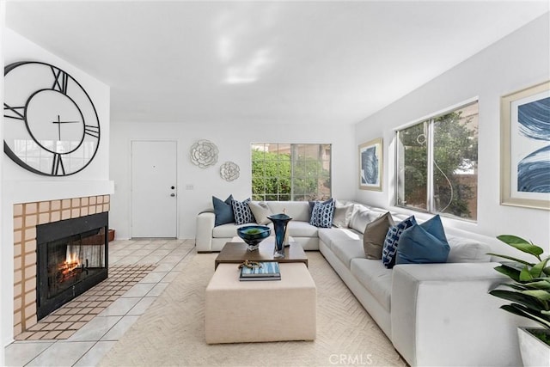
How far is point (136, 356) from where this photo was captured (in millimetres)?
1807

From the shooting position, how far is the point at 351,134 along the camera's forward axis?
558 cm

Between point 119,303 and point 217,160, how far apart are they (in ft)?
10.6

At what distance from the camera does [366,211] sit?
158 inches

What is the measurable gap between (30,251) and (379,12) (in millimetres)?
3208

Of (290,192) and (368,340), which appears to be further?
(290,192)

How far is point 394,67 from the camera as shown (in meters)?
2.68

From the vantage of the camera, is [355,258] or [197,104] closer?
[355,258]

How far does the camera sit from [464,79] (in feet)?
8.35

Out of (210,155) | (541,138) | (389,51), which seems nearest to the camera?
(541,138)

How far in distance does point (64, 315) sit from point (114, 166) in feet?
11.4

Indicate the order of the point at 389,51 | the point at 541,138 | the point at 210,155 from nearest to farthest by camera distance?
the point at 541,138 < the point at 389,51 < the point at 210,155

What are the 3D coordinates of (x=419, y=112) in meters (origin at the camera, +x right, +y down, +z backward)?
(1.80, -0.89, -3.30)

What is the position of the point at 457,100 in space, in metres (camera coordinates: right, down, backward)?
(1.82, -0.82, -2.64)

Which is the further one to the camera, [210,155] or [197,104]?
[210,155]

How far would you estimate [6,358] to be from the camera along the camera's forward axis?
1.80 meters

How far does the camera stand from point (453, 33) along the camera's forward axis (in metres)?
2.05

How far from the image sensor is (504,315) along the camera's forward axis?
1.62 metres

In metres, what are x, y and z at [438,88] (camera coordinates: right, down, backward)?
(1.80, -1.04, -2.92)

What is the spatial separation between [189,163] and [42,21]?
344 centimetres

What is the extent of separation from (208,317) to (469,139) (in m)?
2.90

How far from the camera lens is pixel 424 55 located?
2.42 meters

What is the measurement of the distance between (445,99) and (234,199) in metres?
3.57
